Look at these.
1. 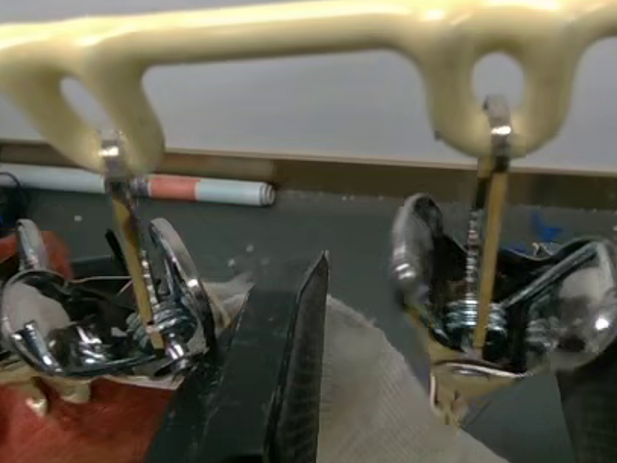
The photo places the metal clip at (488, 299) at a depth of 2.9 in.
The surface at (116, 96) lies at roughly 2.7 in from the camera.
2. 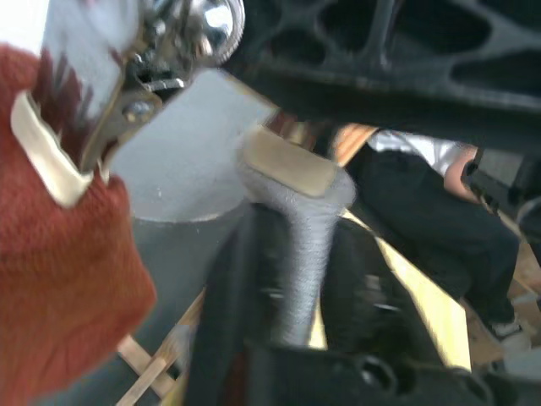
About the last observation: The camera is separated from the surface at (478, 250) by 33.1 in.
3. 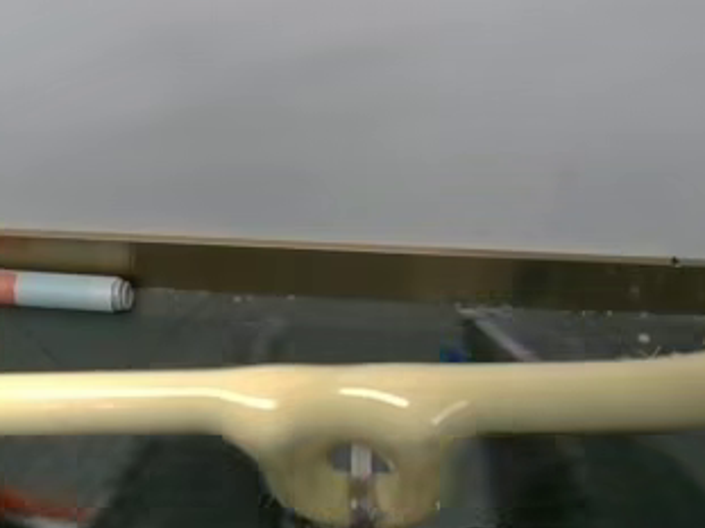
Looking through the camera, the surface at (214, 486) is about 2.8 in away.
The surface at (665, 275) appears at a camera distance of 40.5 in.
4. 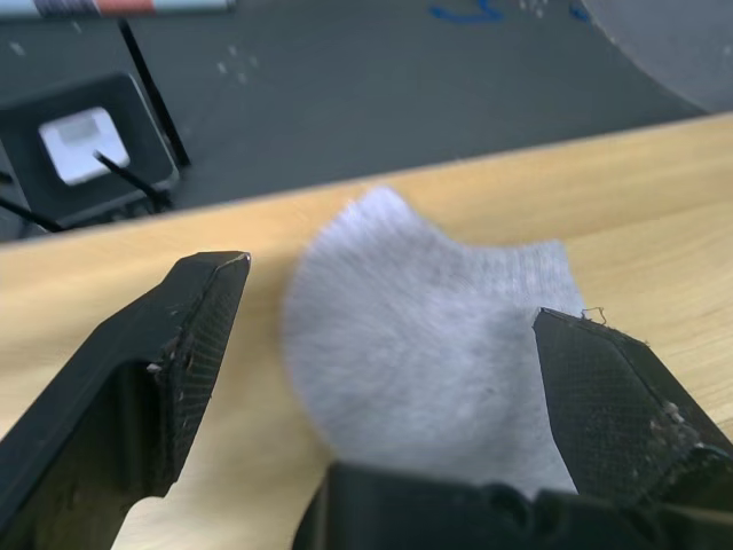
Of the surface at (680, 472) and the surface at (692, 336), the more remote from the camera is the surface at (692, 336).
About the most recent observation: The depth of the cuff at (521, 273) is 5.1 in.
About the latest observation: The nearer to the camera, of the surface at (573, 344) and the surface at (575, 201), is the surface at (573, 344).
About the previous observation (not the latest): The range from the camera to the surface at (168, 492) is 2.8 in.
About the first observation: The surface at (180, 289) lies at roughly 3.3 in from the camera.
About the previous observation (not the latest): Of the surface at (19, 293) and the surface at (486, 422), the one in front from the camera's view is the surface at (486, 422).
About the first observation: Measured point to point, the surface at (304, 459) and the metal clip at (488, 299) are 1.2 in apart.
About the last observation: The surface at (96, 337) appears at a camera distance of 2.5 in.
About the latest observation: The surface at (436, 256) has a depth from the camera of 4.9 in.
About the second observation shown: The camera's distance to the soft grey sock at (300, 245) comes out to 2.9 in.
